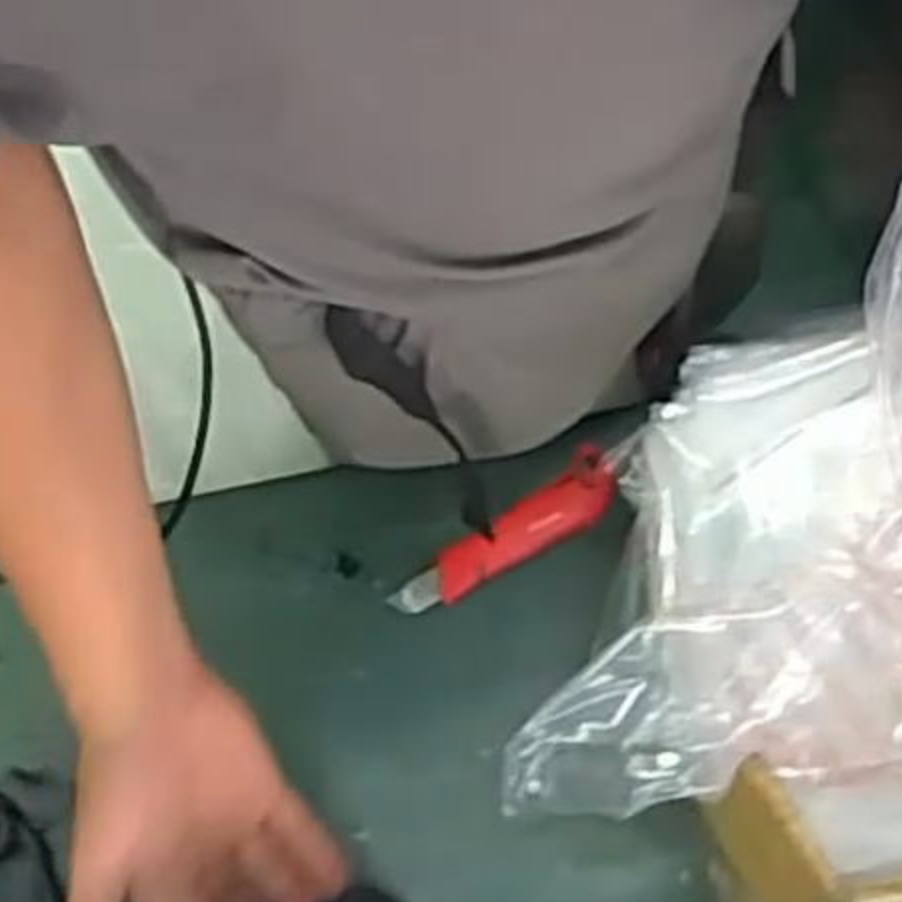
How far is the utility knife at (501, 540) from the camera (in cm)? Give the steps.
Opposite edges: (403, 613), (615, 456)
Real size across the view ≈ 16.4 cm
Size in pixels = √((615 - 403)² + (613 - 456)²) = 264 px
Focal length ≈ 1270 px
Depth = focal length × real size / size in pixels = 1270 × 16.4 / 264 = 78.9 cm
